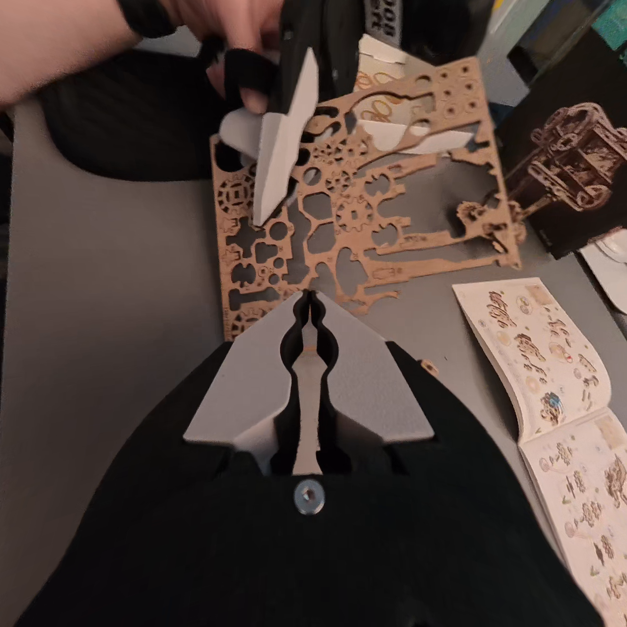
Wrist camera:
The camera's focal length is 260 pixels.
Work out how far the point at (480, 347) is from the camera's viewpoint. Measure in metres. Approximately 0.251 m
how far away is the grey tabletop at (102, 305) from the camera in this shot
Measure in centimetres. Approximately 16.6 cm
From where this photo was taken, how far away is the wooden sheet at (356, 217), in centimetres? Approximately 16.7 cm
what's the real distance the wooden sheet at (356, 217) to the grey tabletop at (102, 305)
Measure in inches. Approximately 6.7 in
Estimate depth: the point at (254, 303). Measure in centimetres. Approximately 18.1 cm
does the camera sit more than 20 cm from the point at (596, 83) Yep
